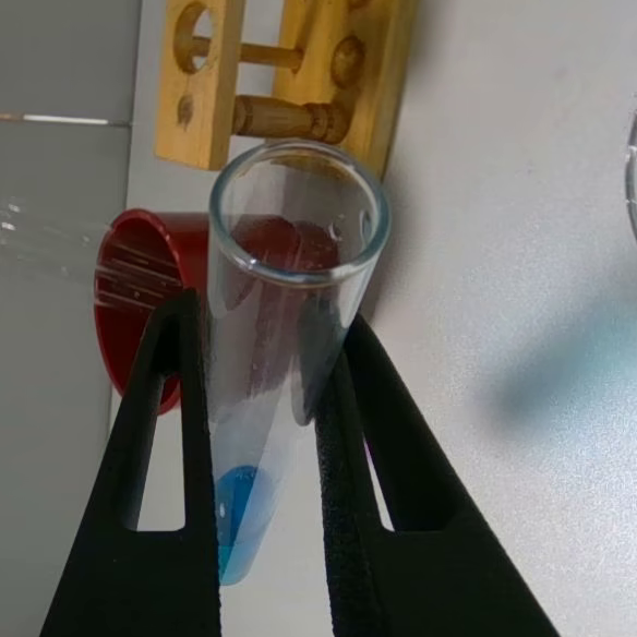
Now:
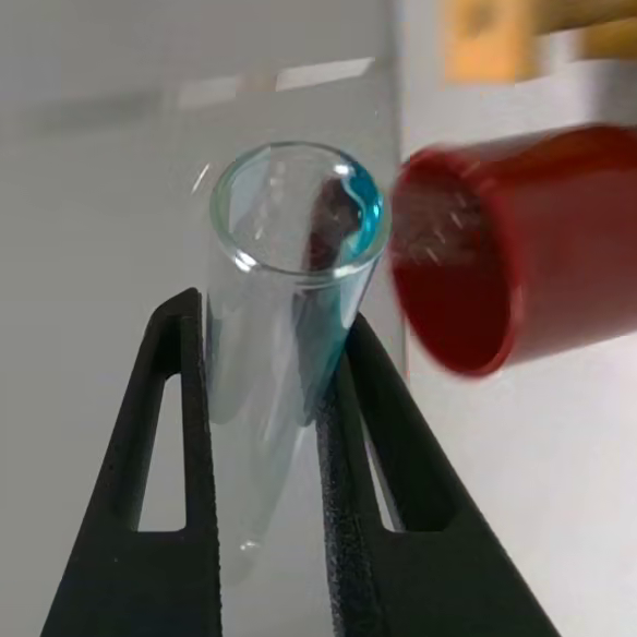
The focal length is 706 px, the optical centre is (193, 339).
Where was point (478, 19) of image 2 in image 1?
[185, 110]
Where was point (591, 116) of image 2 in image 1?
[276, 206]
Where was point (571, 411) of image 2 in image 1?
hidden
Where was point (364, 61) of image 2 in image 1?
[106, 120]
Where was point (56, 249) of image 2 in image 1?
out of view
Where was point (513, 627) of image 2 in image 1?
on the gripper
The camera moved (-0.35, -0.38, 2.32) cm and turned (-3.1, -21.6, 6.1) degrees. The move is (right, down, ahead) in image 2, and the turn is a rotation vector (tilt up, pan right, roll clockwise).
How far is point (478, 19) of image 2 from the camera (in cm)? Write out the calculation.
Match in image 1: (185, 110)
Lens distortion: small
With the camera's turn undone = (185, 110) rotated by (3.1, 21.6, -6.1) degrees = (436, 38)
Parallax in x = 436 - 478 = -42 px
Pixels from centre = 436 - 193 = 243 px
Depth = (focal length * move right - pixels from centre * move ahead) / parallax = (706 * (-0.35) - 243 * 2.32) / (-42) = (-247.1 - 563.76) / (-42) = -810.86 / (-42) = 19.3 cm
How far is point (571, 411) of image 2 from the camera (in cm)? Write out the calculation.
Match in image 1: hidden, so can't triangulate
Estimated depth: about 33.4 cm
